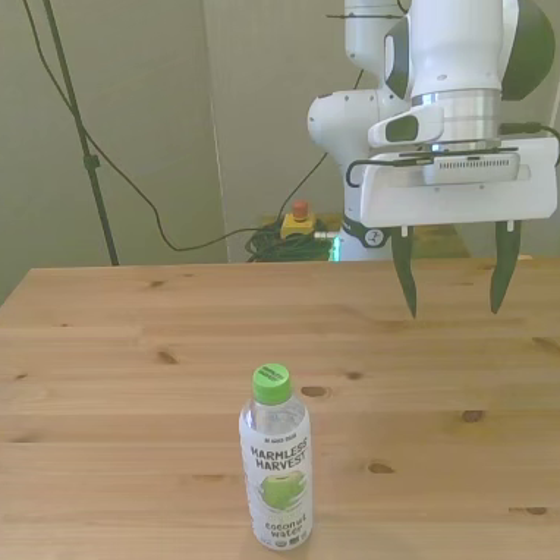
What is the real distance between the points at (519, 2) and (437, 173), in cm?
23.2
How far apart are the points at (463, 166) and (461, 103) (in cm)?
6.4
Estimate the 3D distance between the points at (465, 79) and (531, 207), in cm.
14.4
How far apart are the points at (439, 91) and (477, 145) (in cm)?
6.5
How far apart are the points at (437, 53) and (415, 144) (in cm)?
8.3
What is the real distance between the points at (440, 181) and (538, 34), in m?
0.190
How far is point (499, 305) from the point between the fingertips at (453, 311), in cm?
4.7
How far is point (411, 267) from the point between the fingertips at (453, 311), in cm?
7.1
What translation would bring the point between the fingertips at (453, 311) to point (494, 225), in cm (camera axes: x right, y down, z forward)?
3.4, -9.0, -2.8
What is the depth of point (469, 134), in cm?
53.8
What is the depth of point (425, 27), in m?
0.532
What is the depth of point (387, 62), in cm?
61.7
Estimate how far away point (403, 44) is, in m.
0.584
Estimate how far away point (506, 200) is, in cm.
57.5
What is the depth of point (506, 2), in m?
0.634
